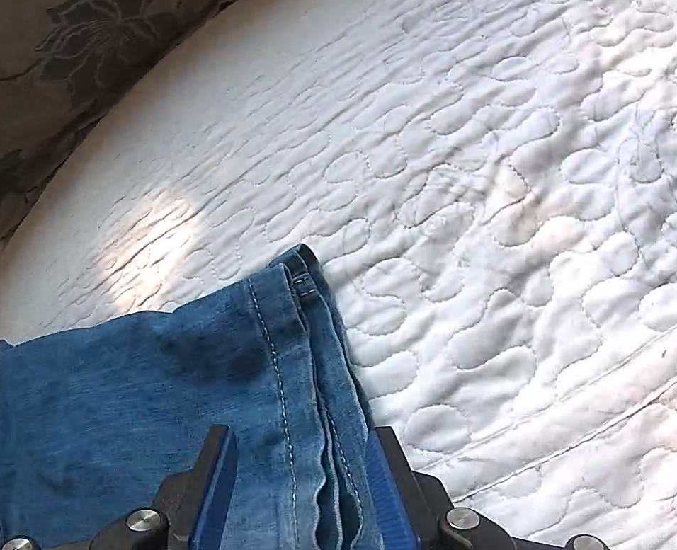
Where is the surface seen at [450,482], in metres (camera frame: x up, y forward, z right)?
(-0.069, 0.134, 0.040)

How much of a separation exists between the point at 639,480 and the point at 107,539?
0.147 meters

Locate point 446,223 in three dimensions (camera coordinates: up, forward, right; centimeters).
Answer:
(2.1, 17.0, 4.3)

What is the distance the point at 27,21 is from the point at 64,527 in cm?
44.1

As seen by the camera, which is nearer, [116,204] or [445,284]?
[445,284]

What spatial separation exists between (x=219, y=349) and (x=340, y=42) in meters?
0.199

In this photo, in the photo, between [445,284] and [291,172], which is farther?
[291,172]

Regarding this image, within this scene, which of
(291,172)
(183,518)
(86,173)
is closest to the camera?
(183,518)

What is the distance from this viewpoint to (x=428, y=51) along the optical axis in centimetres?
20.8

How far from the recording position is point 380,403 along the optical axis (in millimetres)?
157

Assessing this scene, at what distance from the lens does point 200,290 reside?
222 mm

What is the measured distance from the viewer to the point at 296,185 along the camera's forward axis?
217 mm

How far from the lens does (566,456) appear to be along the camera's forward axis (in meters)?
0.119

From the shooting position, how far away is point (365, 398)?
159mm

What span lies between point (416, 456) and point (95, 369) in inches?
6.80

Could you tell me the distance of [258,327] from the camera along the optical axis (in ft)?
0.554

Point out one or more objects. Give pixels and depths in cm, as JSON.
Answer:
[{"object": "floral pillow", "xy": [86, 1], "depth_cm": 30.8}, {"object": "pants", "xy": [143, 404], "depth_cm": 18.8}, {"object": "mattress", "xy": [568, 156], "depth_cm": 15.3}]

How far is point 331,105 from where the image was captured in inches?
8.97
